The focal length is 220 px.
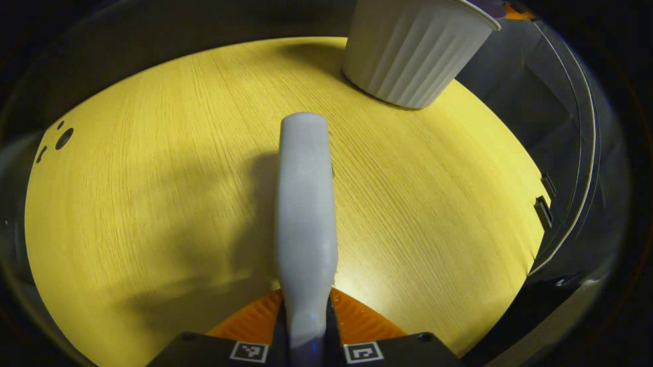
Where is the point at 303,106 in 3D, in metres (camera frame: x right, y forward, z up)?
(-0.028, 0.252, 0.110)

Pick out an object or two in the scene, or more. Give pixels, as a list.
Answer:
- broom handle (304,217)

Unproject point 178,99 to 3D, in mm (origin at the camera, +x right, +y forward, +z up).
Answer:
(-194, 215, 134)

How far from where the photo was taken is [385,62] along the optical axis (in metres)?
0.234

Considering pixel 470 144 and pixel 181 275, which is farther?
pixel 470 144

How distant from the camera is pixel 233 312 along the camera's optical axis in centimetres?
13.2

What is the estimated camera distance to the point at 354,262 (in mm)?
177

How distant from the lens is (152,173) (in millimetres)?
166

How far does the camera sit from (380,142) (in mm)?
251

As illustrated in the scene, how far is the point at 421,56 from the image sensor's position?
7.95 inches

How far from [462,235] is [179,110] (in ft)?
1.298

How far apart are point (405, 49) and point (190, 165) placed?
29.0cm

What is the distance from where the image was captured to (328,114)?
253 millimetres

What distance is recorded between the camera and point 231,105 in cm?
22.8

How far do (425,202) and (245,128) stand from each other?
22.2 centimetres

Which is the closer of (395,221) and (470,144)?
(395,221)

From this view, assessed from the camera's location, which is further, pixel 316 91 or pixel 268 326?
pixel 316 91

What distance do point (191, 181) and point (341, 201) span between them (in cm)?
14.9
